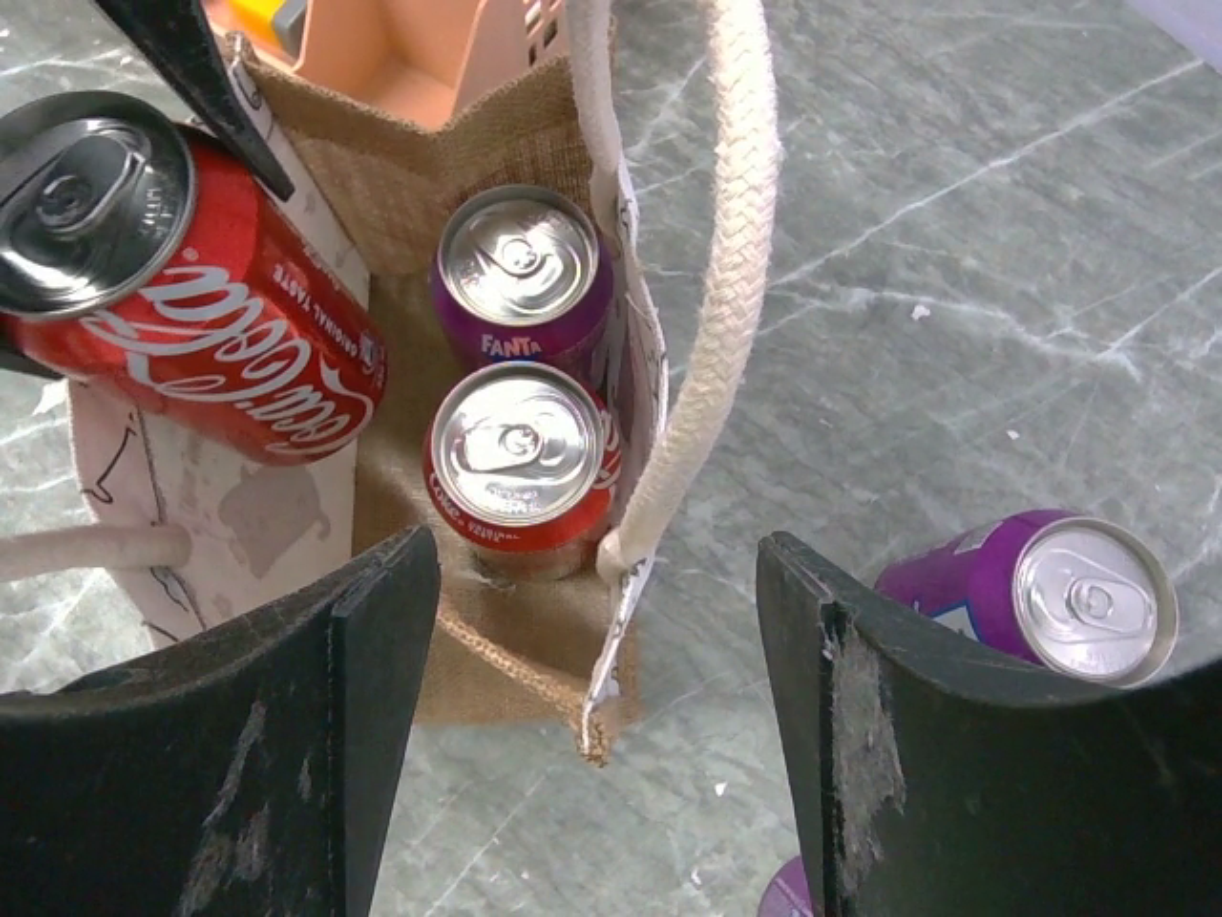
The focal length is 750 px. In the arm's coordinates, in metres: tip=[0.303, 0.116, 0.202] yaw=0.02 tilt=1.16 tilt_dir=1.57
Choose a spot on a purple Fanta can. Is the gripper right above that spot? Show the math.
Purple Fanta can: at (787, 887)
Going straight down, the gripper lands at: (605, 563)
Error right in the image ≈ 0.076 m
Error up in the image ≈ -0.110 m
Image right, in the arm's axes = (cos(yaw), sin(yaw)) = (cos(0.02), sin(0.02)) = (1.000, 0.020)
Image up, in the arm's axes = (-sin(yaw), cos(yaw)) = (-0.020, 1.000)
Move = error right · image right + error up · image up = 0.076 · (1.000, 0.020) + (-0.110) · (-0.020, 1.000) = (0.078, -0.108) m
Goal = tip + move = (0.303, 0.116) + (0.078, -0.108) = (0.381, 0.008) m
Distance to move = √(0.078² + (-0.108)²) = 0.133 m
Lined up (within 0.02 m)? 0.133 ≥ 0.02, so no
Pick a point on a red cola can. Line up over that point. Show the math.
Red cola can: at (159, 281)
Going straight down, the gripper lands at: (605, 563)
Error right in the image ≈ -0.096 m
Error up in the image ≈ 0.052 m
Image right, in the arm's axes = (cos(yaw), sin(yaw)) = (cos(0.02), sin(0.02)) = (1.000, 0.020)
Image up, in the arm's axes = (-sin(yaw), cos(yaw)) = (-0.020, 1.000)
Move = error right · image right + error up · image up = -0.096 · (1.000, 0.020) + 0.052 · (-0.020, 1.000) = (-0.097, 0.050) m
Goal = tip + move = (0.303, 0.116) + (-0.097, 0.050) = (0.206, 0.166) m
Distance to move = √((-0.097)² + 0.050²) = 0.109 m
Lined up to begin with (within 0.02 m)? 0.109 ≥ 0.02, so no
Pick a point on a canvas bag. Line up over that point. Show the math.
Canvas bag: at (524, 635)
Going straight down, the gripper lands at: (605, 563)
Error right in the image ≈ -0.032 m
Error up in the image ≈ -0.012 m
Image right, in the arm's axes = (cos(yaw), sin(yaw)) = (cos(0.02), sin(0.02)) = (1.000, 0.020)
Image up, in the arm's axes = (-sin(yaw), cos(yaw)) = (-0.020, 1.000)
Move = error right · image right + error up · image up = -0.032 · (1.000, 0.020) + (-0.012) · (-0.020, 1.000) = (-0.032, -0.013) m
Goal = tip + move = (0.303, 0.116) + (-0.032, -0.013) = (0.271, 0.103) m
Distance to move = √((-0.032)² + (-0.013)²) = 0.035 m
Lined up to begin with (within 0.02 m)? 0.035 ≥ 0.02, so no
